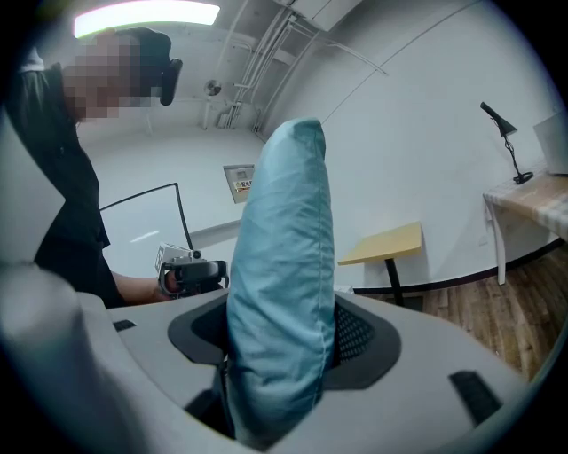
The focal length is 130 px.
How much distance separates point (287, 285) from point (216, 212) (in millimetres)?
1496

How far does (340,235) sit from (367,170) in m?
0.819

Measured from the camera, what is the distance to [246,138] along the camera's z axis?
6.215ft

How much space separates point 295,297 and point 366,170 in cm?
148.7

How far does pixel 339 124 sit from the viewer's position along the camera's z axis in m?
1.200

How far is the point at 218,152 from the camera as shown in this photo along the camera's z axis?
62.15 inches

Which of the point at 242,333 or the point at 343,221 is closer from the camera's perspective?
the point at 242,333

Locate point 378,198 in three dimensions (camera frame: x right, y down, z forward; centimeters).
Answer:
(92.5, -26.1, 115.1)

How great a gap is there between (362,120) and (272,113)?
1.439m

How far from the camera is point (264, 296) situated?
0.068 meters

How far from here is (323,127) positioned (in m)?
1.349

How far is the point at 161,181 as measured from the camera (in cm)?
113.2

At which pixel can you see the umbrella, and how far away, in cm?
(284, 267), 7.3 cm

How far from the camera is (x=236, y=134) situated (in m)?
1.829

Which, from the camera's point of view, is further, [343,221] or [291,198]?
[343,221]

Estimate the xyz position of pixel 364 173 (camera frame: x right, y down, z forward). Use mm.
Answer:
(807, -519, 1193)

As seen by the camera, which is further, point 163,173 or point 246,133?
point 246,133

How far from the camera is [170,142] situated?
126.7 centimetres
